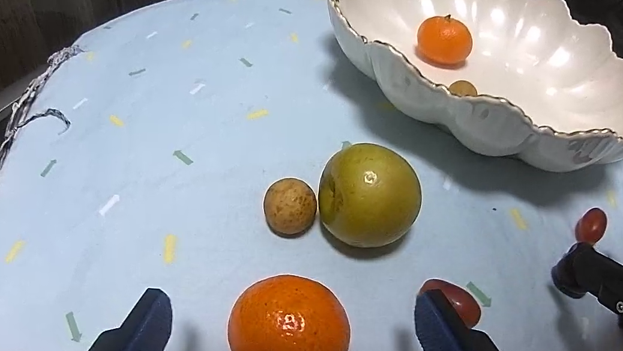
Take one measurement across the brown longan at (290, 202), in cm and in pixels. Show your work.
Actual size: about 2.8 cm
Edge pixels: (290, 178), (290, 237)
Apparent size = 237 - 178 = 59 px
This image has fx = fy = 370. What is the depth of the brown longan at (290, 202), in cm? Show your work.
Distance = focal length * actual size / apparent size = 370 * 2.8 / 59 = 17.6 cm
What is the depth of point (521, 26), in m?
0.292
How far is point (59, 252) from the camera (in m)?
0.167
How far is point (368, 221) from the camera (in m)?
0.149
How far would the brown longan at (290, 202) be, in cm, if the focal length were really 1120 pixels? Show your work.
Distance = focal length * actual size / apparent size = 1120 * 2.8 / 59 = 53.2 cm
